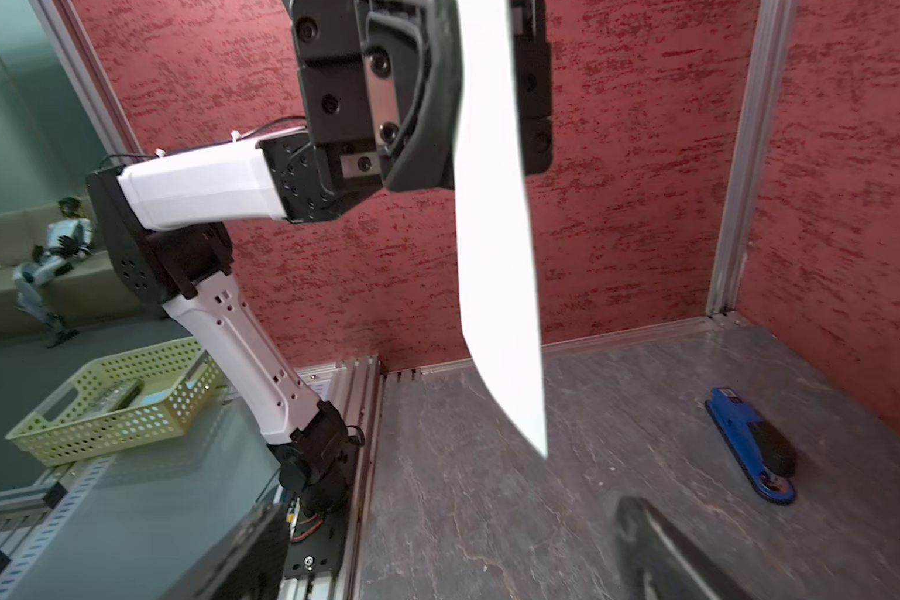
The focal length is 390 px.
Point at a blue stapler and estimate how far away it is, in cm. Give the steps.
Position in the image: (751, 442)
Endpoints: (734, 456), (777, 430)
Apparent size = √((777 - 734)² + (456 - 430)²) = 50 px
Actual size ≈ 5.9 cm
Depth = focal length · actual size / apparent size = 390 · 5.9 / 50 = 46.0 cm
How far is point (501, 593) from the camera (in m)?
0.433
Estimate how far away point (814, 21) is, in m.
0.550
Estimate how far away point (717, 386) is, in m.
0.620
